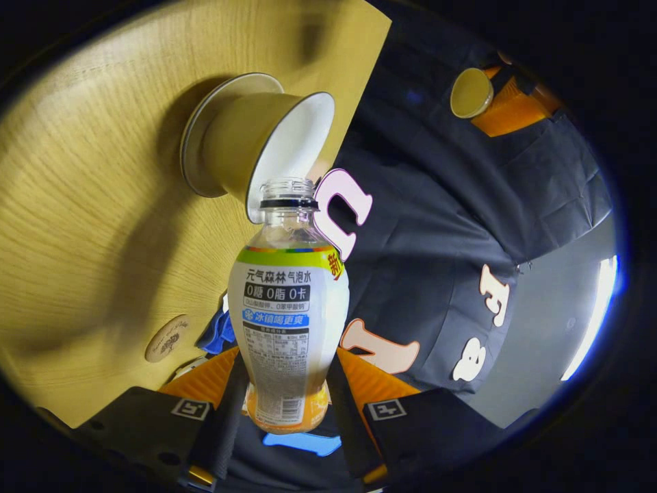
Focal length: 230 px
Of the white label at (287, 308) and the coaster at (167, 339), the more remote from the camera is the coaster.
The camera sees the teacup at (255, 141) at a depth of 9.1 cm.
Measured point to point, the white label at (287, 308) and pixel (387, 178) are 97.0 cm apart.
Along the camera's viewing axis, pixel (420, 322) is 75.0 cm out.
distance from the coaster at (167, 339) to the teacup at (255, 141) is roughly 28.1 cm
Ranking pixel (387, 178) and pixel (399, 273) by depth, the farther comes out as pixel (387, 178).
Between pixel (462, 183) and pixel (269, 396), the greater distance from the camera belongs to pixel (462, 183).
